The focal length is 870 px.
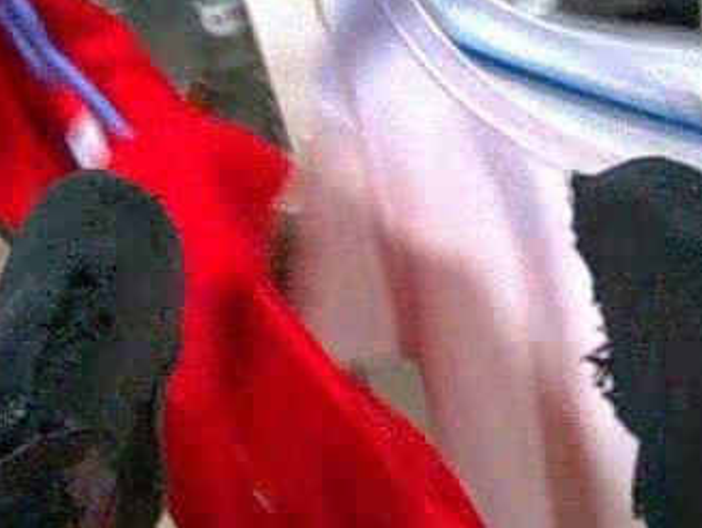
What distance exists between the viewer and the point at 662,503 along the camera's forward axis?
0.092m

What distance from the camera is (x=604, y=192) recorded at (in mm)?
99

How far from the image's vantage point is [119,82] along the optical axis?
0.282m

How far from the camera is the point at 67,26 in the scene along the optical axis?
0.294m

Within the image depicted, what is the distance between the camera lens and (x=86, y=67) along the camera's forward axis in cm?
28.8

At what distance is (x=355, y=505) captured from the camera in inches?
7.83

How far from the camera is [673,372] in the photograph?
86 millimetres

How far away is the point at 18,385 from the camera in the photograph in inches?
2.54

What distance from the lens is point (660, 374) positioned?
90mm
